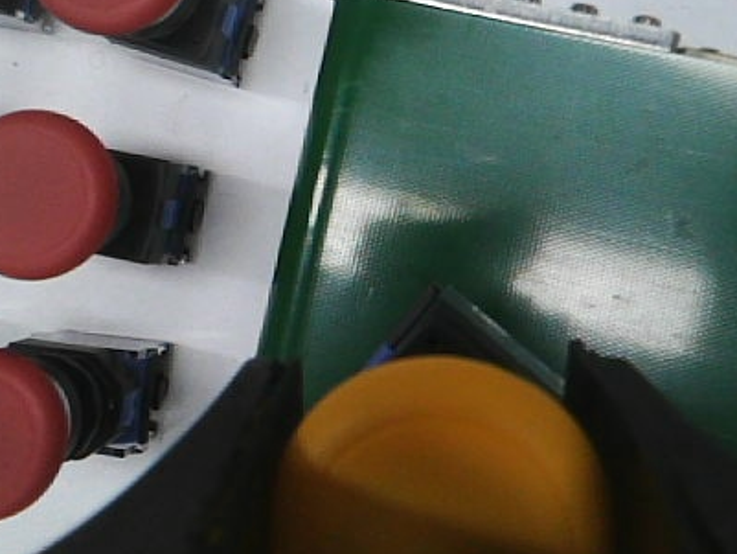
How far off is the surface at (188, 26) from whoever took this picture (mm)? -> 235
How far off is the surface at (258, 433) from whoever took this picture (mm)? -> 102
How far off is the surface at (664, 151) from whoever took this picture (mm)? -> 195
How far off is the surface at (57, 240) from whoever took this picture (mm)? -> 205
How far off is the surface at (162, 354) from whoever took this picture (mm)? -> 275
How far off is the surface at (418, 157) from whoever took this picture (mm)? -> 202
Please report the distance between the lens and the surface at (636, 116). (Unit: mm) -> 196
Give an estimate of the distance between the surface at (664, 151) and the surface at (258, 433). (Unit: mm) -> 130
